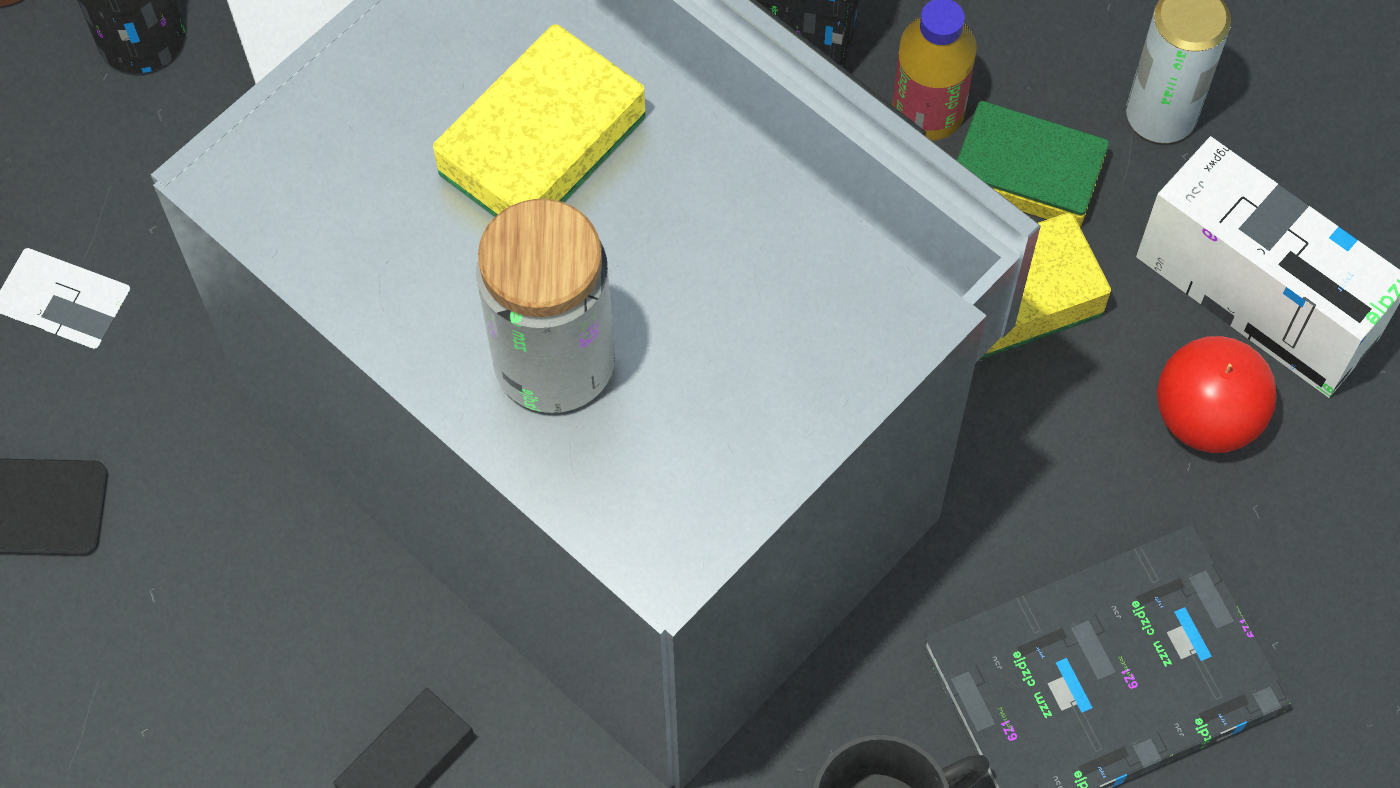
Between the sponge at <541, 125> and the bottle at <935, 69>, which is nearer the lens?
the sponge

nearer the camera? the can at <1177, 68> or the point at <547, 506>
the point at <547, 506>

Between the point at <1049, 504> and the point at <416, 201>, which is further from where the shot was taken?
the point at <1049, 504>

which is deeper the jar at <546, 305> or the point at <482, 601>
the point at <482, 601>

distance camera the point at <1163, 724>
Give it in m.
1.59 meters

